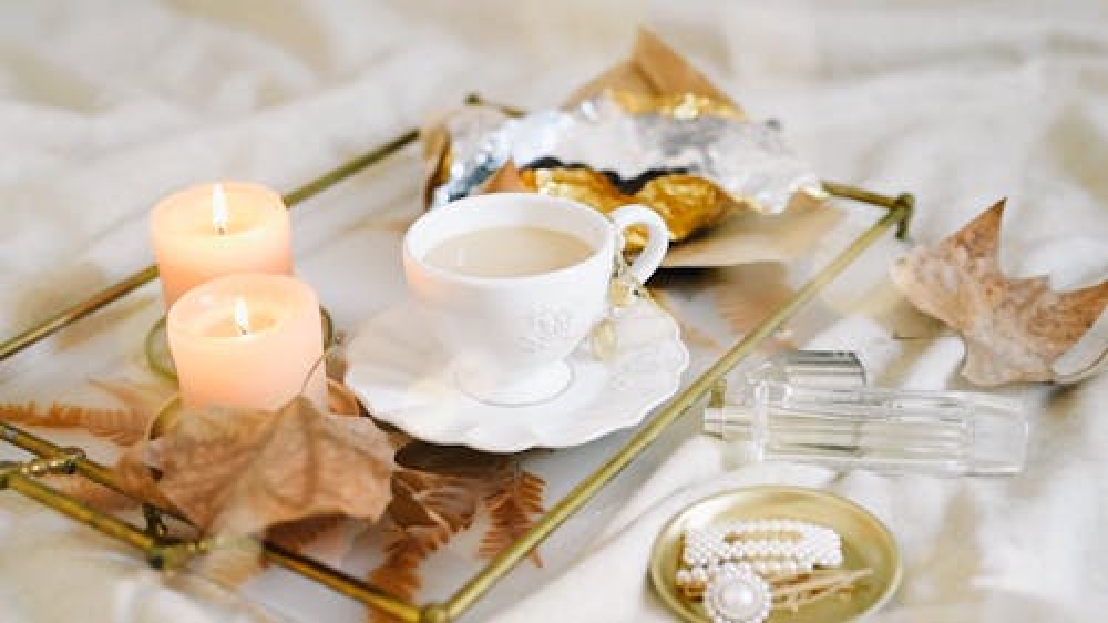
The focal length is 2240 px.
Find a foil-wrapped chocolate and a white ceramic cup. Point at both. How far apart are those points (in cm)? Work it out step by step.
Foil-wrapped chocolate: at (632, 158), depth ≈ 111.8 cm
White ceramic cup: at (524, 307), depth ≈ 90.2 cm
Offset in the image plane ≈ 9.1 cm
Depth offset = 111.8 − 90.2 = 21.6 cm
Distance = √(offset in the image plane² + depth offset²) = √(9.1² + 21.6²) = 23.4 cm
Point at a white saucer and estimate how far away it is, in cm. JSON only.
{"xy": [555, 422], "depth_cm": 93.0}
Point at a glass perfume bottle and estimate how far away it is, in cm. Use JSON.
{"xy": [865, 420], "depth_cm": 94.6}
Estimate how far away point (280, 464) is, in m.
0.867
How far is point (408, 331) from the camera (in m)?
0.991
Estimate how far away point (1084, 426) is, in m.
0.952
